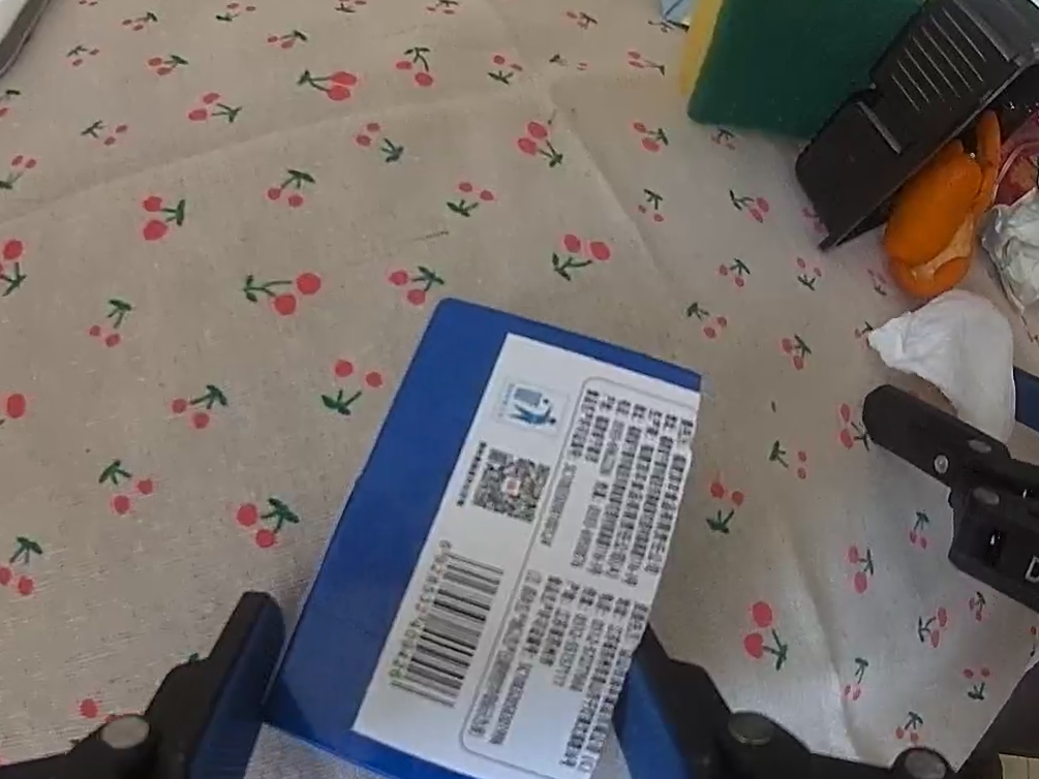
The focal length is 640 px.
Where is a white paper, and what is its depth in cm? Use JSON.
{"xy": [533, 583], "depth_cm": 10.6}
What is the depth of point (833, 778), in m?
0.064
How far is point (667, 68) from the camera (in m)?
0.198
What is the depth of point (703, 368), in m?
0.159
